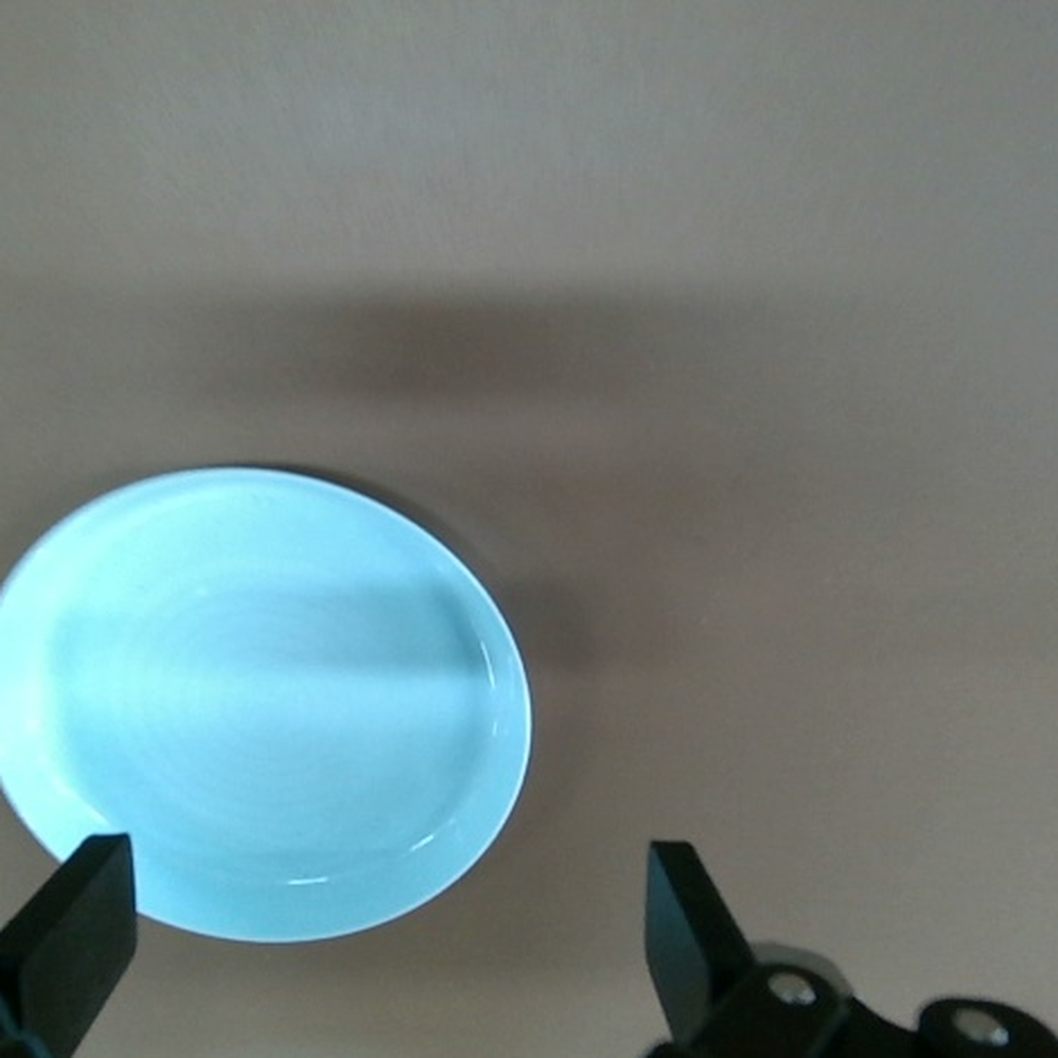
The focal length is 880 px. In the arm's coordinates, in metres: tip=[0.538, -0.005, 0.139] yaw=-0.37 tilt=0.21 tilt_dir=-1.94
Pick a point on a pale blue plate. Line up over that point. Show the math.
Pale blue plate: pixel (242, 671)
Spot straight below the gripper: (419, 588)
Error right in the picture ≈ -0.063 m
Error up in the picture ≈ -0.031 m
Picture right, in the arm's axes = (cos(yaw), sin(yaw)) = (cos(-0.37), sin(-0.37)) = (0.932, -0.362)
Picture up, in the arm's axes = (-sin(yaw), cos(yaw)) = (0.362, 0.932)
Move = error right · picture right + error up · picture up = -0.063 · (0.932, -0.362) + (-0.031) · (0.362, 0.932) = (-0.070, -0.006) m
Target = tip + move = (0.538, -0.005) + (-0.070, -0.006) = (0.468, -0.011) m
Distance to move = √((-0.070)² + (-0.006)²) = 0.070 m
Lined up to begin with (within 0.02 m)? 0.070 ≥ 0.02, so no
